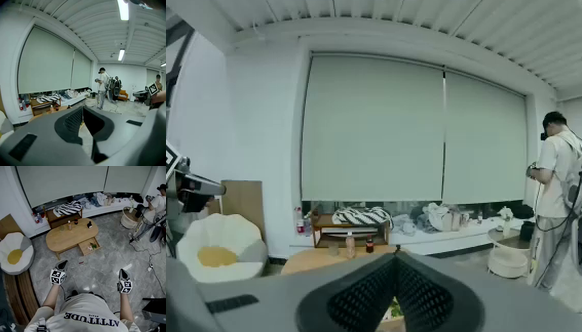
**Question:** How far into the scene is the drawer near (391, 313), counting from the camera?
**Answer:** It's about 0.68 metres away.

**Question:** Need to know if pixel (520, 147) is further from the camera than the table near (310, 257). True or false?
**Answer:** True

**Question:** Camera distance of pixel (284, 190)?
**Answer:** Estimated at 1.55 metres.

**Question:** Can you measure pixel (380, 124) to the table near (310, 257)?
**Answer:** Around 1.52 metres, point to point.

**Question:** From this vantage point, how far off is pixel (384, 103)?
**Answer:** It's 1.79 metres away.

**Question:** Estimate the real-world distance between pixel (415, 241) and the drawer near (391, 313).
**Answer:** About 1.04 metres, straight-line.

